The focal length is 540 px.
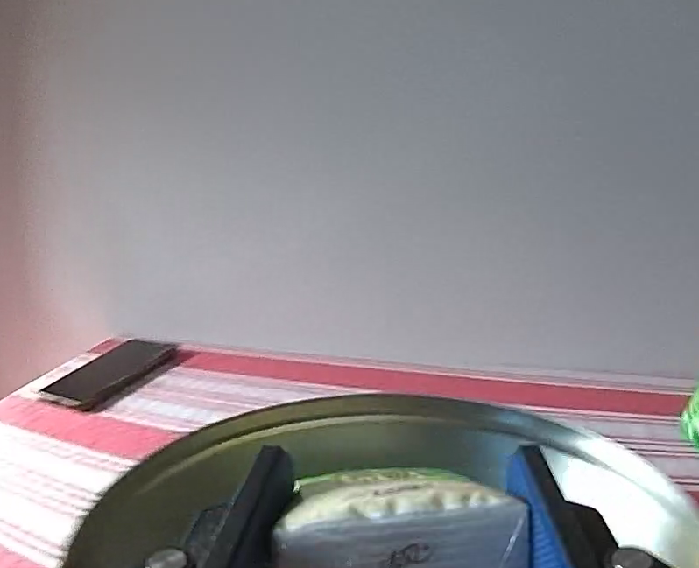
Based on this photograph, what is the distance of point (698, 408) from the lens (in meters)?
0.16

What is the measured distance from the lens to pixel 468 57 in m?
0.46

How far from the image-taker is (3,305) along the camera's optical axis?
631 mm

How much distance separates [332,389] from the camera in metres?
0.46

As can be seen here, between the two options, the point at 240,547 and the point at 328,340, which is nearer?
the point at 240,547

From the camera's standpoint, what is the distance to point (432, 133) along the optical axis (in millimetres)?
478

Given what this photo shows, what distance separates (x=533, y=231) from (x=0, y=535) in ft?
1.60

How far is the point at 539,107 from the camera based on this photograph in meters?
0.45

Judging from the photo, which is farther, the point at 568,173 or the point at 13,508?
the point at 568,173

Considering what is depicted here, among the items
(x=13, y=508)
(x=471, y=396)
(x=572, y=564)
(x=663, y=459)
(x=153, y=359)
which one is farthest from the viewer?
(x=153, y=359)

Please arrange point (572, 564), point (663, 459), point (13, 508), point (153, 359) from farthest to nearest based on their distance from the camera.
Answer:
point (153, 359)
point (663, 459)
point (13, 508)
point (572, 564)

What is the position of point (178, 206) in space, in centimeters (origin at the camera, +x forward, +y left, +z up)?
(54.6, 18.2, 8.3)

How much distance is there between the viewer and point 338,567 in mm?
84

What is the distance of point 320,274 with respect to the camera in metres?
0.53

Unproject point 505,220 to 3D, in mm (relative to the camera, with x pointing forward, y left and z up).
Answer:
(481, -144, 60)

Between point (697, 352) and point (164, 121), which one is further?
point (164, 121)

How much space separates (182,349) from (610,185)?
1.519ft

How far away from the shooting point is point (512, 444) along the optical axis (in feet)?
0.90

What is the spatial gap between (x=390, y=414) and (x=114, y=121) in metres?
0.46

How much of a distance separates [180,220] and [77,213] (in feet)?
0.48

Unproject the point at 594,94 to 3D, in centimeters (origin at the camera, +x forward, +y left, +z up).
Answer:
(43.7, -22.1, 18.0)

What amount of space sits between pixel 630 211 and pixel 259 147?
1.186 feet

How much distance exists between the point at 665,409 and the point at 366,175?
0.35 metres
